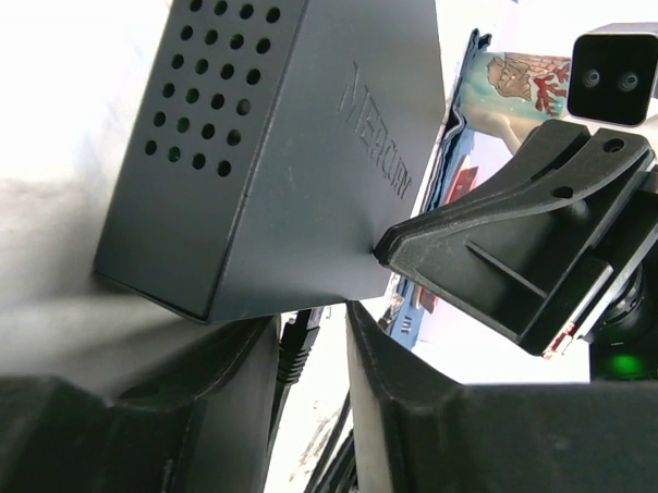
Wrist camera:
Input: How much more distant from the viewpoint is the point at (302, 94) than the point at (130, 433)? (Unit: centimetres) Return JSON.
Output: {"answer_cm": 2.9}
Input: Let me know the depth of the point at (541, 218). (Unit: centimetres) Return JSON.
Output: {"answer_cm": 18.1}
Input: Give an estimate of the distance between the point at (303, 404) and the point at (28, 316). (Unit: centimetres) Return JSON.
Output: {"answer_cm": 18.7}
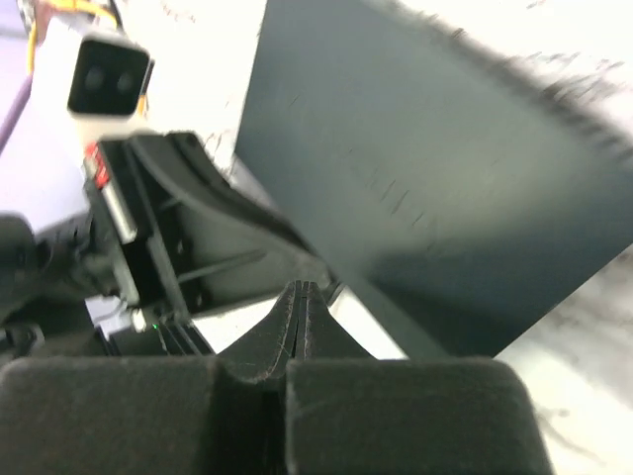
Input: How much more distant from the viewpoint is the point at (454, 173) than the point at (257, 362)? (Unit: centimetres) Return JSON.
Output: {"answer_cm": 3.8}
Input: Let me know the depth of the point at (199, 44). (Unit: centimetres) Return JSON.
Output: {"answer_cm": 26.6}
Input: Give an estimate of the distance between the point at (454, 173) and the point at (199, 44). (Unit: centimetres) Return JSON.
Output: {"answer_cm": 22.8}
